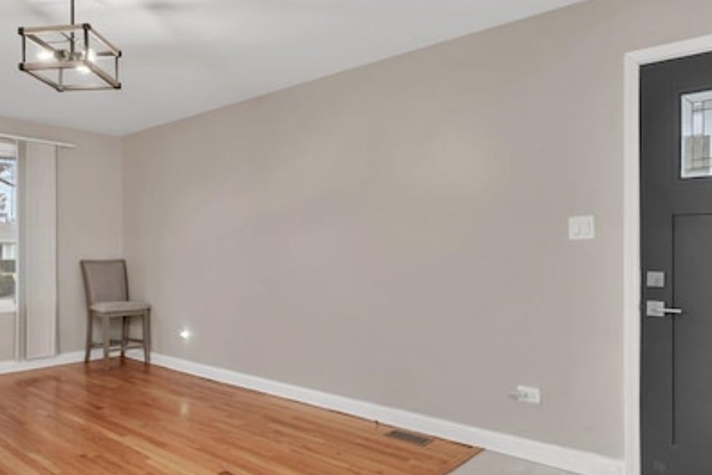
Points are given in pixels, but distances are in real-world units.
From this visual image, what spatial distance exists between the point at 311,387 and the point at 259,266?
1.13m

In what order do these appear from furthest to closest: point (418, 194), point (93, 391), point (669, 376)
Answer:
point (93, 391), point (418, 194), point (669, 376)

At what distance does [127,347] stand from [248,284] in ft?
6.26

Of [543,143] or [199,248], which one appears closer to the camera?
[543,143]

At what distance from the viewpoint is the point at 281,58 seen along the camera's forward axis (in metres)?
3.67

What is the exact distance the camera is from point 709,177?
107 inches

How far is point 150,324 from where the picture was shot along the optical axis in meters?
5.39

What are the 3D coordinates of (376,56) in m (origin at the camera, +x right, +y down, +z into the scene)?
(0.13, -1.26, 3.72)

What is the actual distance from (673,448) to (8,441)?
382 cm

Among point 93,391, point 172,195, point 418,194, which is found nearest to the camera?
point 418,194

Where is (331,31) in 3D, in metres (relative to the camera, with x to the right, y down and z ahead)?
(-0.17, -1.27, 3.27)

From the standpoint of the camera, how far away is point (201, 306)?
4.88m

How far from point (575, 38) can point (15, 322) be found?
5.30m

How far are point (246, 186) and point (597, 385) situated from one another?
3.07 metres

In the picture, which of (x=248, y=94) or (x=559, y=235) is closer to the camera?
(x=559, y=235)

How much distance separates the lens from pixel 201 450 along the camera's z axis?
9.96 feet

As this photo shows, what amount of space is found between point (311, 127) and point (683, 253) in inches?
102

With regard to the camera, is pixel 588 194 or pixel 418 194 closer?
pixel 588 194

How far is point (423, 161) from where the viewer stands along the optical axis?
3.54m

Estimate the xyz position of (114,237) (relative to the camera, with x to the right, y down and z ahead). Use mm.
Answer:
(-2805, 4, 5729)

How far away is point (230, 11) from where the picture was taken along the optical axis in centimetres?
293

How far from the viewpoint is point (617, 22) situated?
2945 mm

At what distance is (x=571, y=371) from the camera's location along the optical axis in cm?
298
